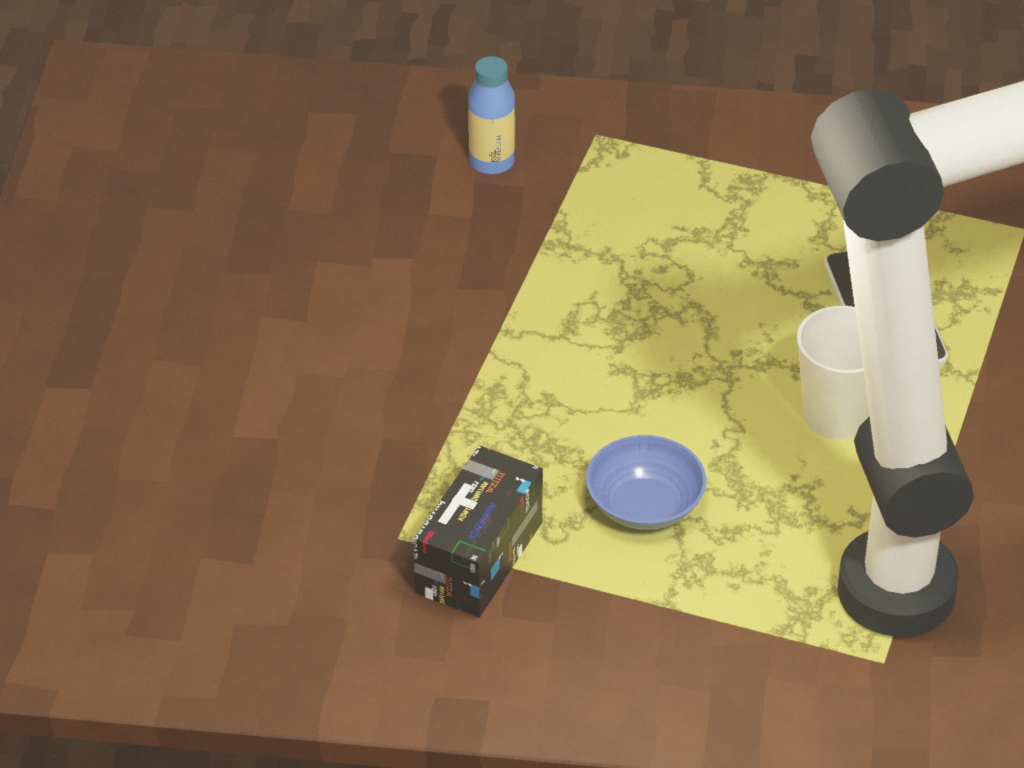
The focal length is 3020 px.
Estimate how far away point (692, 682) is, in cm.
245.9
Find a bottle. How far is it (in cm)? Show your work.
Pixel: (491, 118)
Endpoints: (469, 115), (514, 115)
Apparent size = 514 - 469 = 45 px
Real size ~ 4.3 cm
Distance = focal length * real size / apparent size = 3020 * 4.3 / 45 = 288.6 cm
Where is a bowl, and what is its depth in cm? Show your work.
Pixel: (646, 481)
Endpoints: (586, 482), (705, 482)
Apparent size = 705 - 586 = 119 px
Real size ~ 10.2 cm
Distance = focal length * real size / apparent size = 3020 * 10.2 / 119 = 258.9 cm
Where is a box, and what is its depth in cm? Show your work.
Pixel: (478, 531)
Endpoints: (432, 599), (524, 461)
Apparent size = sqrt((524 - 432)**2 + (599 - 461)**2) = 166 px
Real size ~ 13.9 cm
Distance = focal length * real size / apparent size = 3020 * 13.9 / 166 = 252.9 cm
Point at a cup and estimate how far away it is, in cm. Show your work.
Pixel: (832, 373)
Endpoints: (822, 309), (840, 439)
Apparent size = sqrt((840 - 822)**2 + (439 - 309)**2) = 131 px
Real size ~ 11.5 cm
Distance = focal length * real size / apparent size = 3020 * 11.5 / 131 = 265.1 cm
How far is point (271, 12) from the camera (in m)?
4.137
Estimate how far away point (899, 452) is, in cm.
236.0
